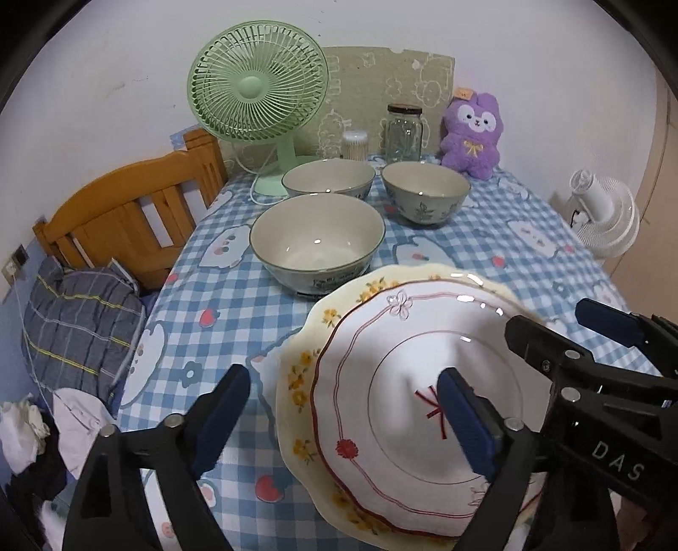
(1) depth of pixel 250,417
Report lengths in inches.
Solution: 7.5 inches
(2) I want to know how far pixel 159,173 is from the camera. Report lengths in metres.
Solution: 0.486 metres
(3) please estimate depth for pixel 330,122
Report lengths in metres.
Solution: 0.494 metres
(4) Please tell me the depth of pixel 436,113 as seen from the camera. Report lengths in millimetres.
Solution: 477 millimetres
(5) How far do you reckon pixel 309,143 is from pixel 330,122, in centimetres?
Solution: 7.2 centimetres
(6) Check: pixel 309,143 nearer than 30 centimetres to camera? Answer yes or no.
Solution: no
